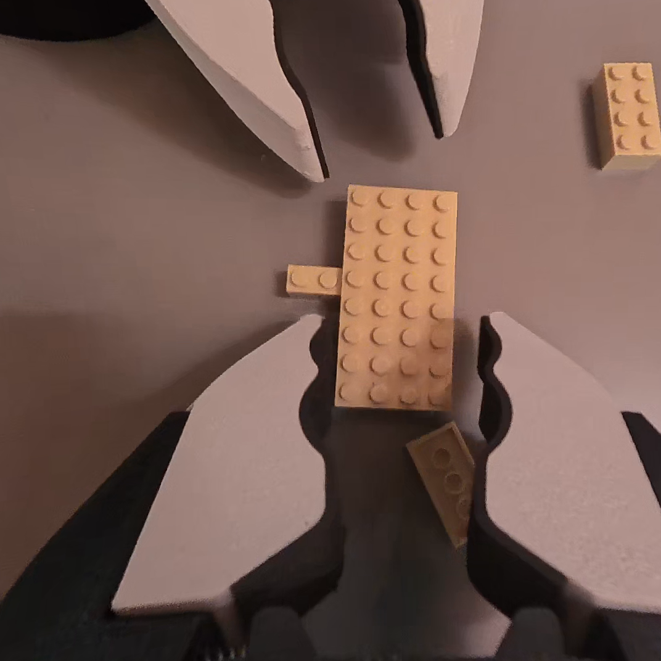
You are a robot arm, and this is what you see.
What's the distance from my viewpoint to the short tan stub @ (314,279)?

about 14.9 centimetres

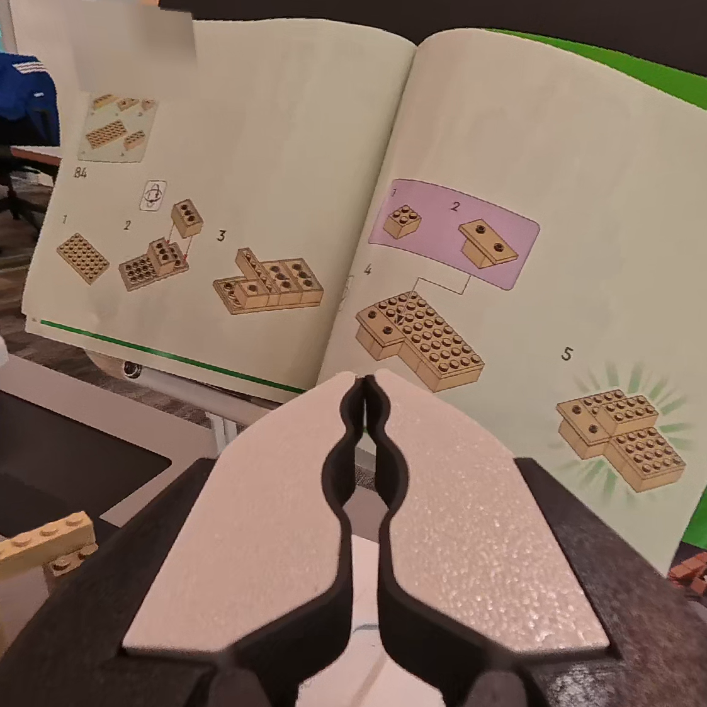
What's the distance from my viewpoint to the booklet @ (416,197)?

about 21.5 centimetres

